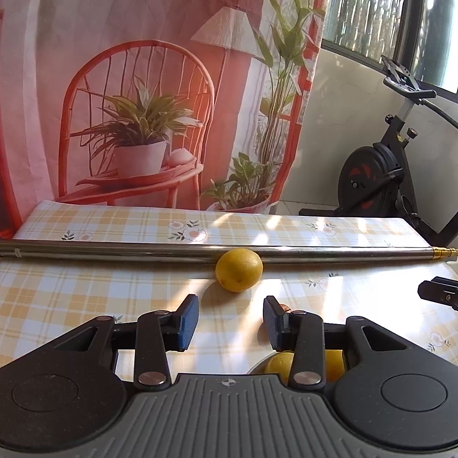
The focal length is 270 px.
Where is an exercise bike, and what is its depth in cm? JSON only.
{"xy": [376, 181], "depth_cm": 114.9}
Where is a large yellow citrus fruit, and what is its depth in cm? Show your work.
Location: (239, 269)
Opposite edges: (218, 281), (259, 257)
Span in pixels = √((259 - 218)² + (281 - 257)²) = 48 px
Actual span ≈ 6.0 cm
Depth = focal length · actual span / span in pixels = 270 · 6.0 / 48 = 33.8 cm
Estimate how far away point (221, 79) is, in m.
0.613
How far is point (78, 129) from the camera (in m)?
0.442
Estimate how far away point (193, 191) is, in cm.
78.9
